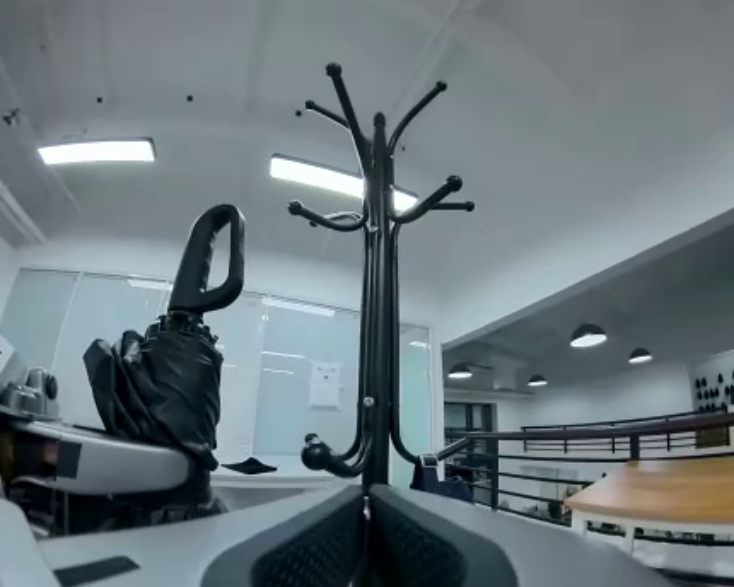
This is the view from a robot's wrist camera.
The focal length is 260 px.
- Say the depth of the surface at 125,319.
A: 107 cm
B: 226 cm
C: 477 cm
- B
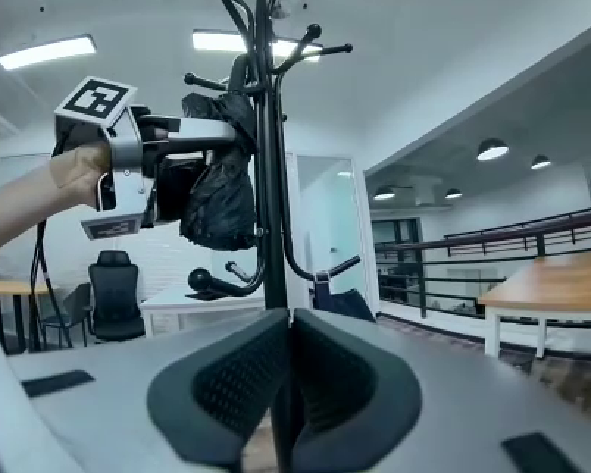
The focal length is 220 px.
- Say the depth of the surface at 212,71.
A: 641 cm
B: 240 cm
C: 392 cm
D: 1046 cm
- B
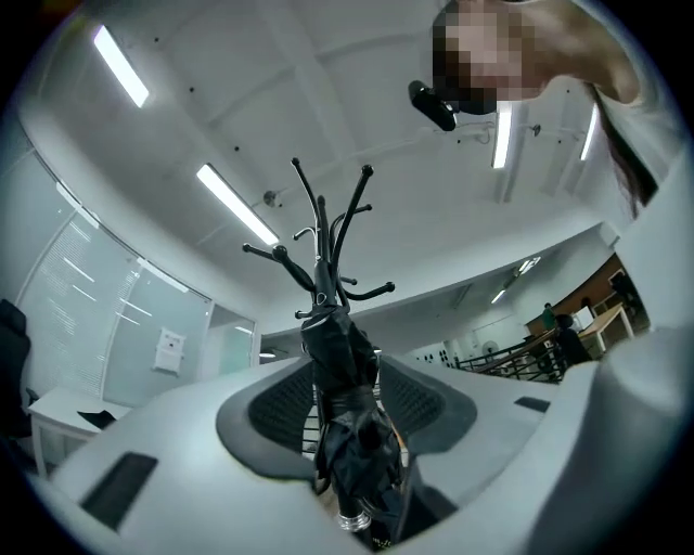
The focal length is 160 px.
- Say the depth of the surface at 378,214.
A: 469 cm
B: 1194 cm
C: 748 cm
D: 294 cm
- D
